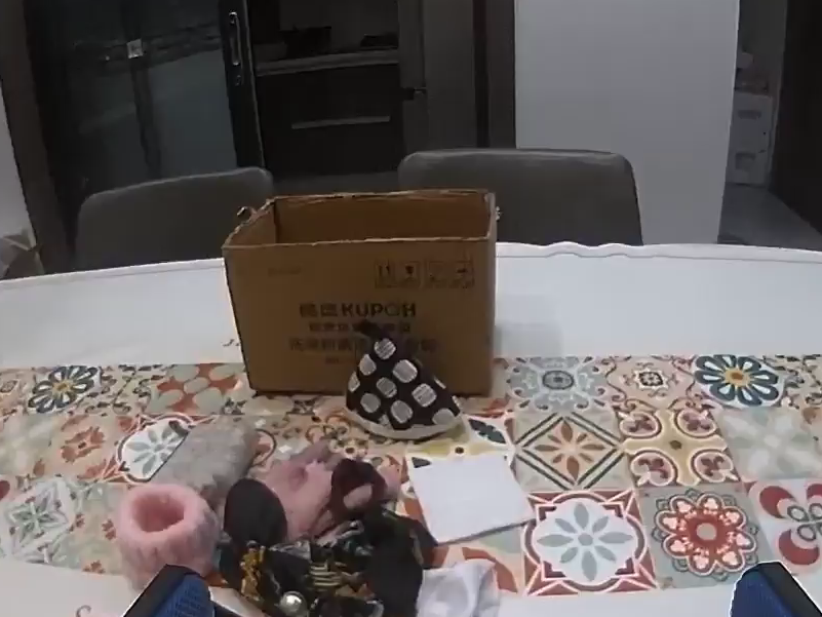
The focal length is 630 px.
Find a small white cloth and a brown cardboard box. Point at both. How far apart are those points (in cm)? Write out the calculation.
Small white cloth: at (471, 494), depth ≈ 46.5 cm
Brown cardboard box: at (408, 263), depth ≈ 49.8 cm
Gap across the image ≈ 18.5 cm
Depth gap = 49.8 − 46.5 = 3.3 cm
Total distance = √(gap across the image² + depth gap²) = √(18.5² + 3.3²) = 18.8 cm
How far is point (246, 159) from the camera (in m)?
1.673
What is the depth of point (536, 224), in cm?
91.8
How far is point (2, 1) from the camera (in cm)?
124.9
